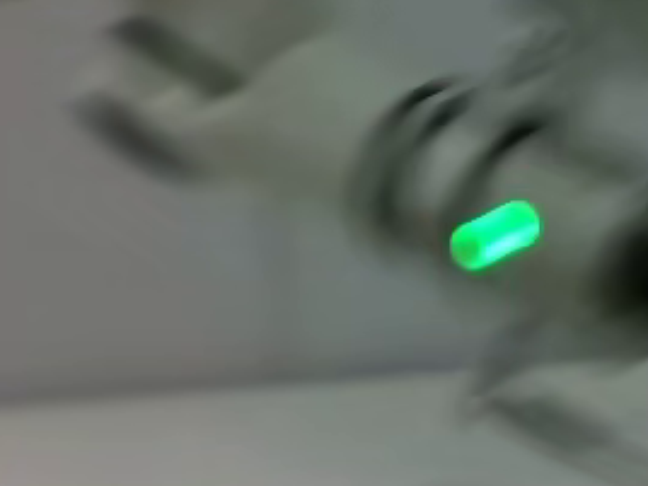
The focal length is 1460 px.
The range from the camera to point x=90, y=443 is 0.67 metres.
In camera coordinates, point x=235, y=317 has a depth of 0.75 metres.
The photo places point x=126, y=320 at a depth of 0.75 metres.
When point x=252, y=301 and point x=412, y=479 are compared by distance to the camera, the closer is point x=412, y=479.
